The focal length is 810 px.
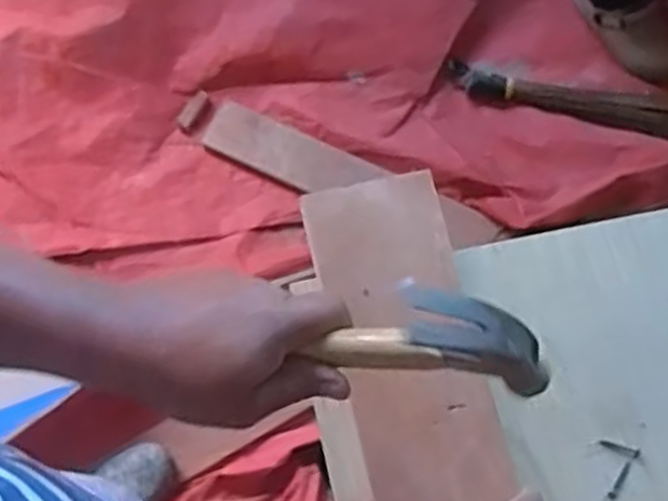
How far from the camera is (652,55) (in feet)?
5.28

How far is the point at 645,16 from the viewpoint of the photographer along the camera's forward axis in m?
1.58

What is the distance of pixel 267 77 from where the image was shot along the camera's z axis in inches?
61.06

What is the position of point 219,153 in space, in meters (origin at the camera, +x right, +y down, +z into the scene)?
(-0.208, -0.175, 1.520)

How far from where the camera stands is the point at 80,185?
147.0cm

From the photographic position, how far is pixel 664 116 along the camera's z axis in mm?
1549

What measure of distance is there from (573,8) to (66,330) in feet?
4.77

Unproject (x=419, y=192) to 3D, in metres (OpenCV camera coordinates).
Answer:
(0.066, -0.043, 0.621)

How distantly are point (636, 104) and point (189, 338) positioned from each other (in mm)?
1354

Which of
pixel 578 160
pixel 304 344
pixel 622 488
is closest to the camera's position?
pixel 304 344

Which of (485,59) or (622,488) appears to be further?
(485,59)

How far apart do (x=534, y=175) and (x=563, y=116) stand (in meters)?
0.14

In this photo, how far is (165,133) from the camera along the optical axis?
4.991 feet

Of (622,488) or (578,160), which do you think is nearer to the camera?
(622,488)

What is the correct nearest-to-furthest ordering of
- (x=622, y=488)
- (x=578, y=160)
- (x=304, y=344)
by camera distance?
(x=304, y=344) → (x=622, y=488) → (x=578, y=160)

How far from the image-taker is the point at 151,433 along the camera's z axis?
1318 millimetres

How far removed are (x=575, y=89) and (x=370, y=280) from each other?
1117 mm

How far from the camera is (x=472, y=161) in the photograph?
1.51 meters

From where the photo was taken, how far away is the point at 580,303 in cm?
64.5

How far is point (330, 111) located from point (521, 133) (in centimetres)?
36.0

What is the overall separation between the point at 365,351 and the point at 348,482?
0.548 feet

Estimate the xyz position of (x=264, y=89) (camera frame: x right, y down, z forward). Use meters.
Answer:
(-0.126, -0.299, 1.550)
